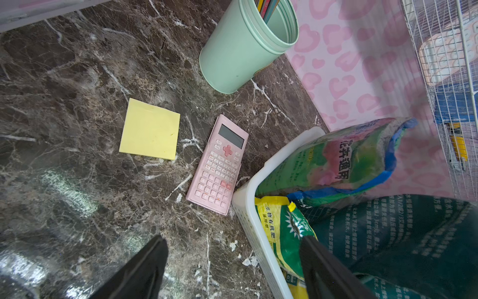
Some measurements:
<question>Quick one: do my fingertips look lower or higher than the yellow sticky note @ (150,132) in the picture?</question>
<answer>Lower.</answer>
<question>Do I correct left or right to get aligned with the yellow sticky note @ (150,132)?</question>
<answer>Left.</answer>
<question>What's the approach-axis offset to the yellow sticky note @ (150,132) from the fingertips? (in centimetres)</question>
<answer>17.7 centimetres.</answer>
